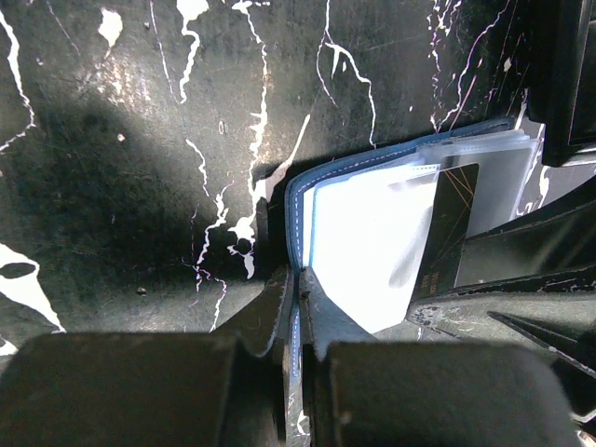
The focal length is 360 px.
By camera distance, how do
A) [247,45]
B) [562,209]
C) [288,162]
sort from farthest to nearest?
1. [562,209]
2. [288,162]
3. [247,45]

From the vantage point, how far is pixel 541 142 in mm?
245

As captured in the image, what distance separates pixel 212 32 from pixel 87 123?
1.62 inches

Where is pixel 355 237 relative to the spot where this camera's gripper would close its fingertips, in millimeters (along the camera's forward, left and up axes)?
(0, -25, 15)

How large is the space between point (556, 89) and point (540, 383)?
0.190 meters

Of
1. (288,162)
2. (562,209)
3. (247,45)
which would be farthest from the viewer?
(562,209)

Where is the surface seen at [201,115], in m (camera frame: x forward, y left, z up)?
(0.106, 0.029, 0.032)

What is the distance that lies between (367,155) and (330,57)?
42 millimetres

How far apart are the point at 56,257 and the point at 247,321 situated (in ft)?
0.186

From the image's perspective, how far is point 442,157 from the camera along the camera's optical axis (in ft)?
0.516

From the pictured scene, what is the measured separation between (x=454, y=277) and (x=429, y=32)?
12.5 cm

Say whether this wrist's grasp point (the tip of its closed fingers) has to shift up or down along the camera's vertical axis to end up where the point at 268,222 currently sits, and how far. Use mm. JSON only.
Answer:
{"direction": "up", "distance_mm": 21}

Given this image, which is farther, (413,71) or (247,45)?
(413,71)

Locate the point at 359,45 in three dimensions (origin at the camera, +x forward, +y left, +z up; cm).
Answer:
(12.9, -2.2, 6.5)

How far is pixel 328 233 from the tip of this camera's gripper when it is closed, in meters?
0.023

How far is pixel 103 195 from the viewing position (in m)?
0.099

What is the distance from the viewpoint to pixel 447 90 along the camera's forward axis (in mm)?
168

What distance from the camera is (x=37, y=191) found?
0.089m

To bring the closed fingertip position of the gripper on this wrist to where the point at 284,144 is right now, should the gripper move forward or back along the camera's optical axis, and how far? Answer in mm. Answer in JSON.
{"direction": "back", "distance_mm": 22}

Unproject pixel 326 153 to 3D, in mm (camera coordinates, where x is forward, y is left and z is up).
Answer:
(140, -10, 28)

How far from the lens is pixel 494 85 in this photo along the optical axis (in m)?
0.189

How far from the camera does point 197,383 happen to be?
0.031 m

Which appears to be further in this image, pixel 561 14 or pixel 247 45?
pixel 561 14

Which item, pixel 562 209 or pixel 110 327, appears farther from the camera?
pixel 562 209

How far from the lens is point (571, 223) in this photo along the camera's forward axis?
0.543ft

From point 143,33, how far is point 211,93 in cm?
2.3

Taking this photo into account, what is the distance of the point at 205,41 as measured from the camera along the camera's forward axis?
0.098 metres
